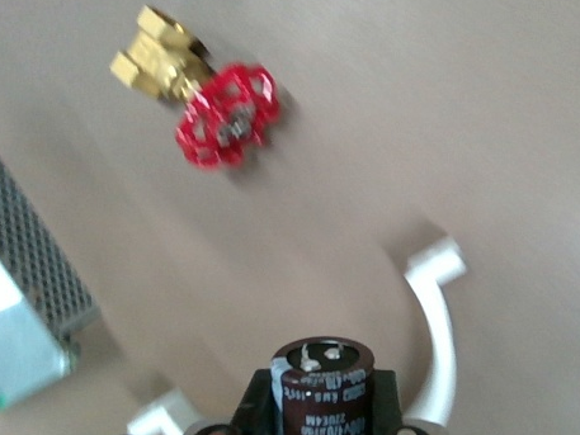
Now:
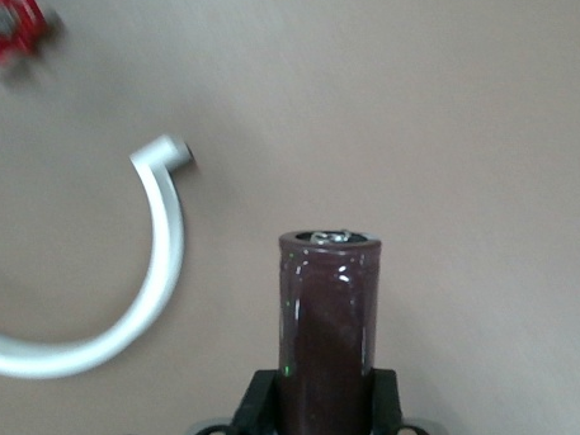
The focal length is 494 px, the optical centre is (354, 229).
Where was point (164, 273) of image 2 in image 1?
[444, 397]
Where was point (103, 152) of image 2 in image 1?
[350, 251]
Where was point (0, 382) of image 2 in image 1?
out of view
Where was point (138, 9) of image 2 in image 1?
[386, 74]
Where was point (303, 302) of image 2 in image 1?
moved
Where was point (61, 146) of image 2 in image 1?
[301, 247]
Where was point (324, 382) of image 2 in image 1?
moved
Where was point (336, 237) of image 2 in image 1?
moved
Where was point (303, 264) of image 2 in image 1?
moved
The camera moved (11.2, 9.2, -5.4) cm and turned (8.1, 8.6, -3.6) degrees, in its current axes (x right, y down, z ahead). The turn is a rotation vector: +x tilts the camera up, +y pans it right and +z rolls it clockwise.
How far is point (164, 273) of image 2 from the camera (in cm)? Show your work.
Match in image 1: (444, 397)
Lens distortion: small
With the camera's turn undone = (444, 397) rotated by (-8.1, -8.6, 3.6) degrees = (359, 480)
Disparity in y = 480 - 273 = 207 px
Pixels from centre = 480 - 229 = 251 px
Depth = (focal length * move down - pixels from centre * move ahead) / disparity = (494 * 9.2 - 251 * (-5.4)) / 207 = (4544.8 - (-1355.4)) / 207 = 5900.2 / 207 = 28.5 cm
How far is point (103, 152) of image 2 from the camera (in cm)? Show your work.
Match in image 1: (350, 251)
Lens distortion: small
With the camera's turn undone = (350, 251) rotated by (-8.1, -8.6, 3.6) degrees = (271, 320)
Disparity in x = 271 - 103 = 168 px
Pixels from centre = 271 - 354 = -83 px
Depth = (focal length * move right - pixels from centre * move ahead) / disparity = (494 * 11.2 - (-83) * (-5.4)) / 168 = (5532.8 - 448.2) / 168 = 5084.6 / 168 = 30.3 cm
